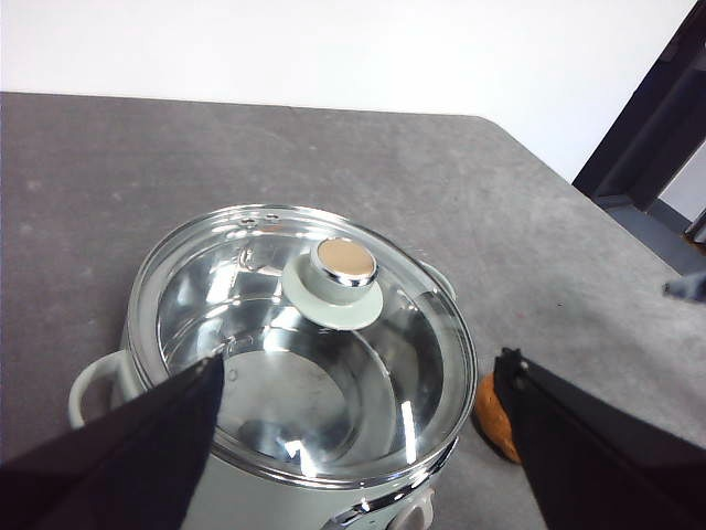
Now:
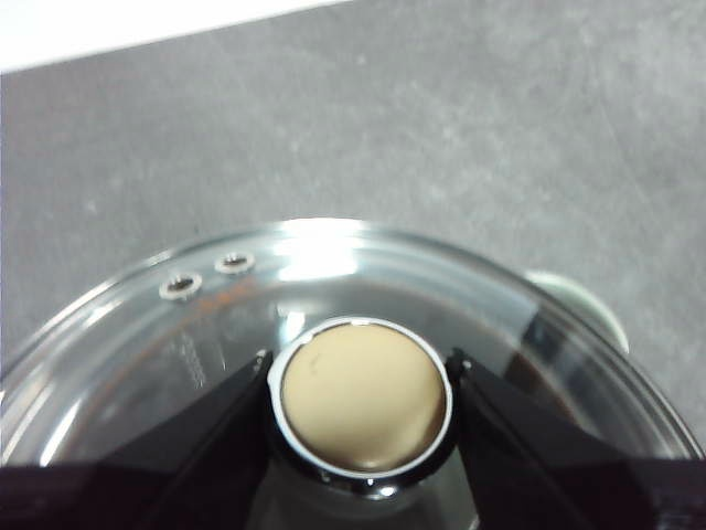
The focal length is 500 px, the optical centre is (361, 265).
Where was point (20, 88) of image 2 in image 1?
[58, 107]
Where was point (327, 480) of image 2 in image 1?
moved
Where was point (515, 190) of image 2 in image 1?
[406, 246]
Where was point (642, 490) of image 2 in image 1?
on the gripper
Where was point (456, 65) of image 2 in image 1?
[376, 166]
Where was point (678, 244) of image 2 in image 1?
[500, 295]
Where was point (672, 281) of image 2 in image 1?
[493, 313]
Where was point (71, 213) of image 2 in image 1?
[100, 197]
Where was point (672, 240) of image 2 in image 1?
[496, 292]
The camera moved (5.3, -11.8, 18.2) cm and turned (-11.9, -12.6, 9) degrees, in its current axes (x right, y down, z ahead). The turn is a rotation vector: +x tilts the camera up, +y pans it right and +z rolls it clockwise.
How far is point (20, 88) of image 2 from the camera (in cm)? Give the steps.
Same point in image 1: (58, 107)
Lens distortion: small
Without the rotation = (58, 107) rotated by (11.9, 12.6, -9) degrees = (149, 50)
Parallax in x = 149 - 20 = 129 px
Pixels from centre = 149 - 361 = -212 px
Depth = (focal length × move right - pixels from centre × move ahead) / parallax = (500 × 5.3 - (-212) × 18.2) / 129 = (2650 - (-3858.4)) / 129 = 6508.4 / 129 = 50.5 cm
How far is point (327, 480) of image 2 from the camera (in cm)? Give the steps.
Same point in image 1: it moved, so can't triangulate
Depth by eye ≈ 9.8 cm
